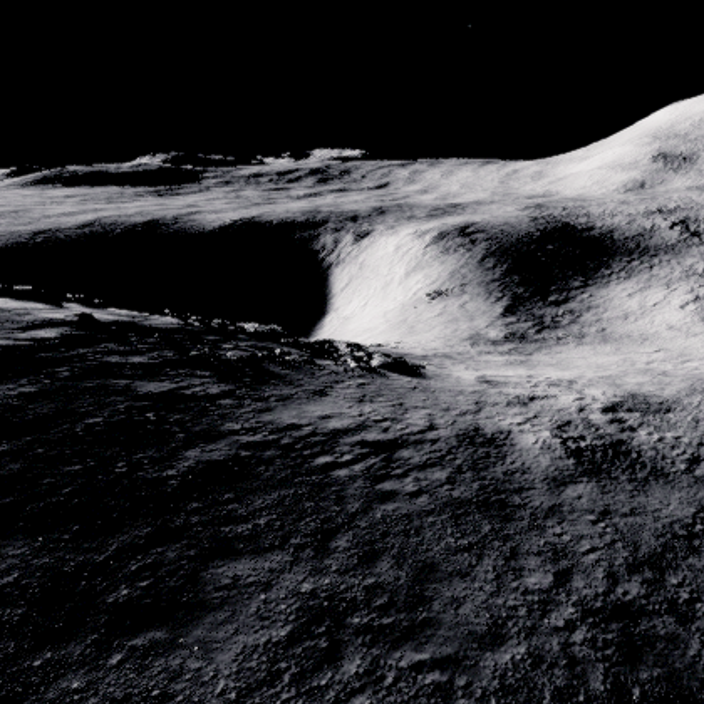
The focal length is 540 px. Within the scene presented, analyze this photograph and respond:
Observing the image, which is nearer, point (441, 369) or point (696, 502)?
point (696, 502)

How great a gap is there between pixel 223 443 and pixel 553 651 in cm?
921

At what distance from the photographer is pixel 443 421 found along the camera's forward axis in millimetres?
18803

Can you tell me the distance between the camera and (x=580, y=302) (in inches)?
2358

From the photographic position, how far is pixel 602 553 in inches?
487

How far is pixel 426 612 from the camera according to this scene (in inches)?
405

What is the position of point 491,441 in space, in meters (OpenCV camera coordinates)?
(4.62, 2.90, 17.52)

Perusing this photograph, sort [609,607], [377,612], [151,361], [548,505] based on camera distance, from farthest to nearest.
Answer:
1. [151,361]
2. [548,505]
3. [609,607]
4. [377,612]

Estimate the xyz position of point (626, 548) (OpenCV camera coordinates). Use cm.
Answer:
(650, 463, 1261)

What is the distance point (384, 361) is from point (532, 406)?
23.9 ft

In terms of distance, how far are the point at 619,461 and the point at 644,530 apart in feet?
12.7

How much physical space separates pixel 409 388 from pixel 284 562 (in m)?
12.3

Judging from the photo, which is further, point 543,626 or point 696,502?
point 696,502

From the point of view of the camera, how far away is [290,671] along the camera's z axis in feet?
29.3

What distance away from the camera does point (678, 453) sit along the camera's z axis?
17.6 m

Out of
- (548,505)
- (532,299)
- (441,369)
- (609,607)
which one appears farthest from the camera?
(532,299)

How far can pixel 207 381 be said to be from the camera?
62.3 ft

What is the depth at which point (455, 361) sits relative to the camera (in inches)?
1410

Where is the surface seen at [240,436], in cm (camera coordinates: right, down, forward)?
(-304, 231, 1549)

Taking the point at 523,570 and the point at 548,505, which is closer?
the point at 523,570

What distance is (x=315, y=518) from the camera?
490 inches

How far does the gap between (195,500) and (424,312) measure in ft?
176

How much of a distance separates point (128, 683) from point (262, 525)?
392 centimetres
